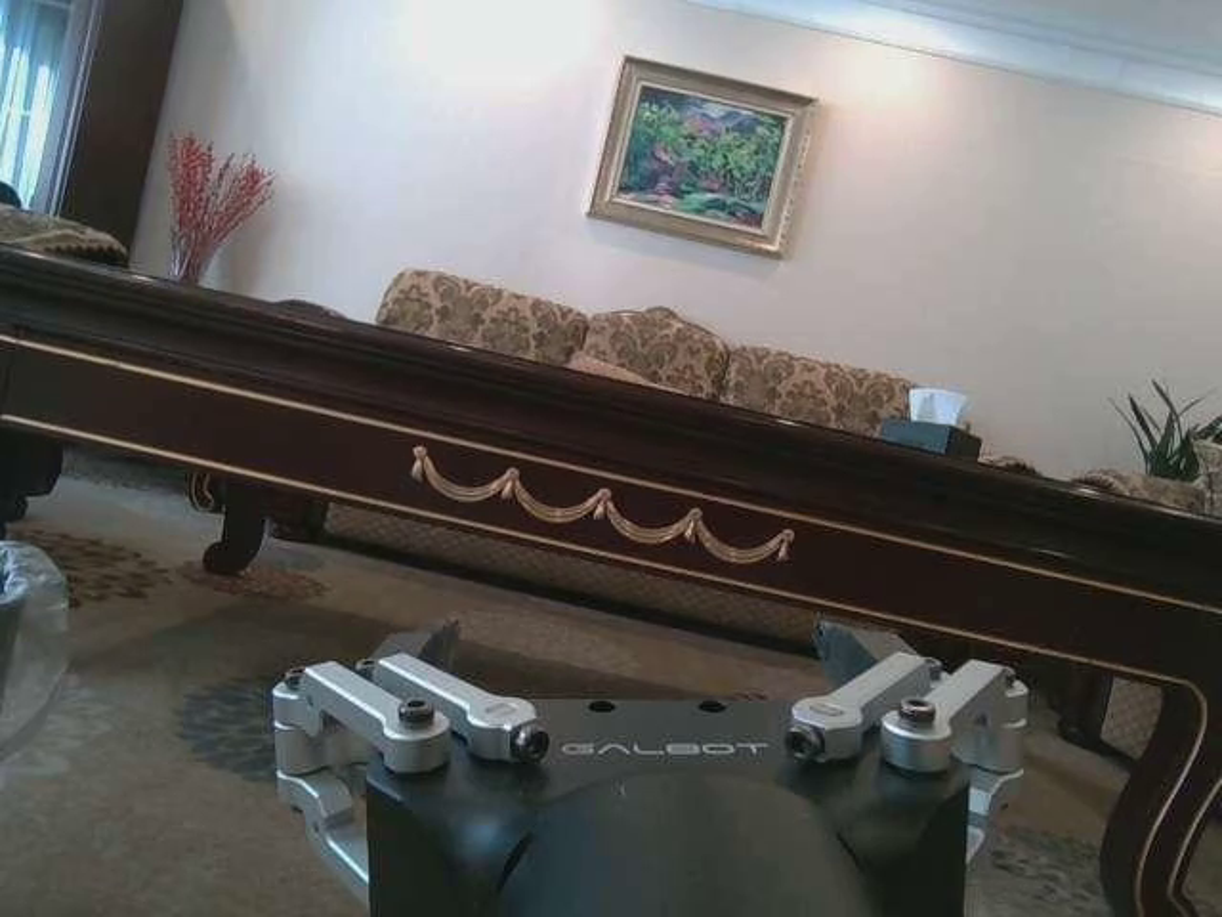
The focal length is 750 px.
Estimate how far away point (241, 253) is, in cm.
307.7
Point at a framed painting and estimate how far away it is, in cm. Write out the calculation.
Position in the image: (695, 151)
Edge pixels: (605, 135), (800, 180)
Span in pixels = √((800 − 605)² + (180 − 135)²) = 200 px
Physical span ≈ 81.7 cm
Distance from the camera = focal length × physical span / span in pixels = 750 × 81.7 / 200 = 306.4 cm
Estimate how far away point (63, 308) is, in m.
0.877
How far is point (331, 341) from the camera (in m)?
0.856
